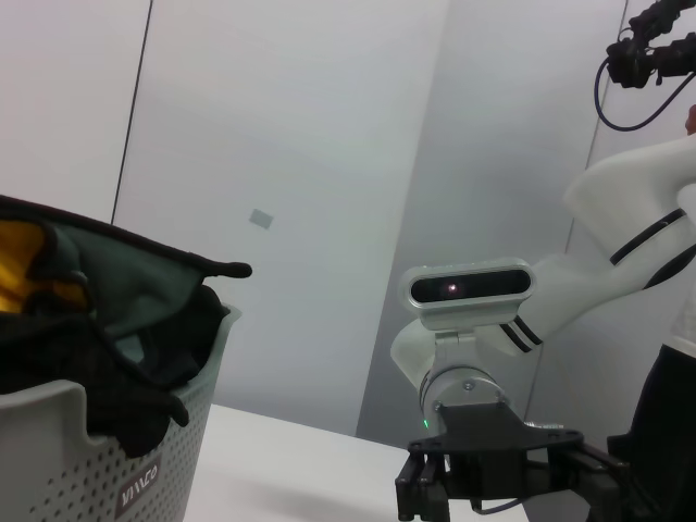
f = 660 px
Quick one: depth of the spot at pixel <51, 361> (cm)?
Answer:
About 32.0 cm
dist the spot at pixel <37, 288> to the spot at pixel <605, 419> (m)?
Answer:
About 1.263 m
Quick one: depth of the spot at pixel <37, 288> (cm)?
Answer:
About 44.0 cm
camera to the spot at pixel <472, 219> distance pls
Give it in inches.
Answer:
About 54.0 in
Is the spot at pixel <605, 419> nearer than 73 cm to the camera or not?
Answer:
No
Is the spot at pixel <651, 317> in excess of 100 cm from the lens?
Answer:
Yes
